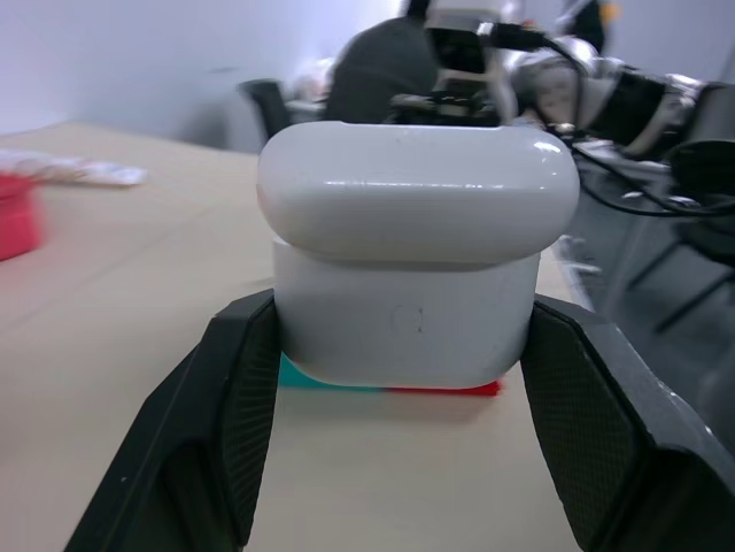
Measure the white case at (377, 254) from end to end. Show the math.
Real size ≈ 5.0 cm
Endpoints: (273, 252), (539, 259)
Size in the image = √((539 − 273)² + (259 − 252)²) = 266 px
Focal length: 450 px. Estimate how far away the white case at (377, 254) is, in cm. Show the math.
Depth = focal length × real size ÷ size in the image = 450 × 5.0 ÷ 266 = 8.5 cm
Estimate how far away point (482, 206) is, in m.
0.073
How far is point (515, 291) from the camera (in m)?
0.083
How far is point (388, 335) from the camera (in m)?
0.086
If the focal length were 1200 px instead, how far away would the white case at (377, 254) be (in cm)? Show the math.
Depth = focal length × real size ÷ size in the image = 1200 × 5.0 ÷ 266 = 22.6 cm
